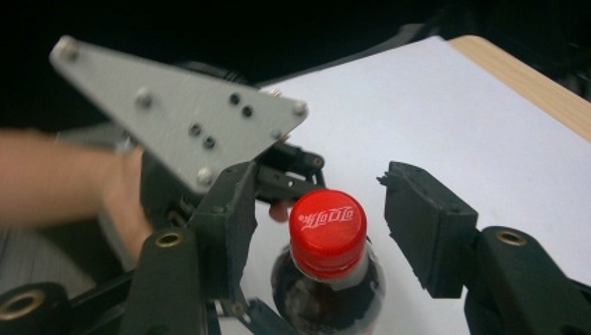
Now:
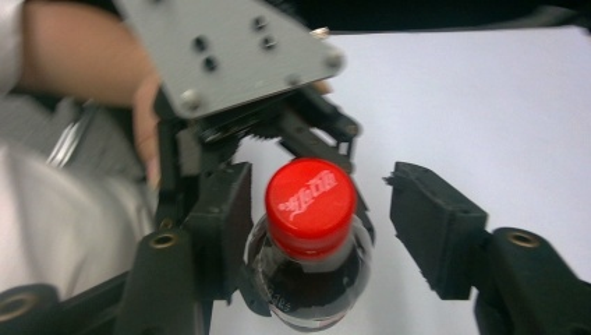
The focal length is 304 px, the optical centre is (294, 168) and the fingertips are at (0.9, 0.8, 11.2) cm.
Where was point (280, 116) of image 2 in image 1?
[257, 171]
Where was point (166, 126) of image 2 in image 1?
[161, 214]
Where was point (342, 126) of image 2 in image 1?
[308, 162]
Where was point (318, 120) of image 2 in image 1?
[286, 164]
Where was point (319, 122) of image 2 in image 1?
[287, 165]
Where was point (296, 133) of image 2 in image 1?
[275, 180]
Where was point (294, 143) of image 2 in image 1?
[274, 190]
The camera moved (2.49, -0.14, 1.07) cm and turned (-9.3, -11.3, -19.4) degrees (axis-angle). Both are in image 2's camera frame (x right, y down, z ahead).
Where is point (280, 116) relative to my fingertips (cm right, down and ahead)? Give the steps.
Same point in image 1: (257, 171)
Lens distortion: small
With the camera's turn undone = (257, 171) rotated by (9.3, 11.3, 19.4) degrees = (326, 120)
Parallax in x = 326 - 280 = 46 px
Pixels from centre = 326 - 294 = 32 px
Depth = (focal length * move right - pixels from centre * move ahead) / parallax = (304 * 2.49 - 32 * 1.07) / 46 = (756.96 - 34.24) / 46 = 722.72 / 46 = 15.7 cm
Right of the camera = (x - centre x) * depth / focal length = (280 - 294) * 15.7 / 304 = -0.7 cm
Down from the camera = (y - centre y) * depth / focal length = (116 - 168) * 15.7 / 304 = -2.7 cm
From the fingertips = (right, down, depth) - fingertips = (-0.7, -2.7, 15.7) - (0.9, 0.8, 11.2) = (-1.6, -3.5, 4.5) cm
Is that point where the fingertips would close? no
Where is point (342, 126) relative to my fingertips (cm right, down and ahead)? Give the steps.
Same point in image 1: (308, 162)
Lens distortion: small
With the camera's turn undone = (308, 162) rotated by (9.3, 11.3, 19.4) degrees = (379, 128)
Parallax in x = 379 - 342 = 37 px
Pixels from centre = 379 - 294 = 85 px
Depth = (focal length * move right - pixels from centre * move ahead) / parallax = (304 * 2.49 - 85 * 1.07) / 37 = (756.96 - 90.95) / 37 = 666.01 / 37 = 18.0 cm
Right of the camera = (x - centre x) * depth / focal length = (342 - 294) * 18.0 / 304 = 2.8 cm
Down from the camera = (y - centre y) * depth / focal length = (126 - 168) * 18.0 / 304 = -2.5 cm
From the fingertips = (right, down, depth) - fingertips = (2.8, -2.5, 18.0) - (0.9, 0.8, 11.2) = (1.9, -3.3, 6.8) cm
Is that point where the fingertips would close? no
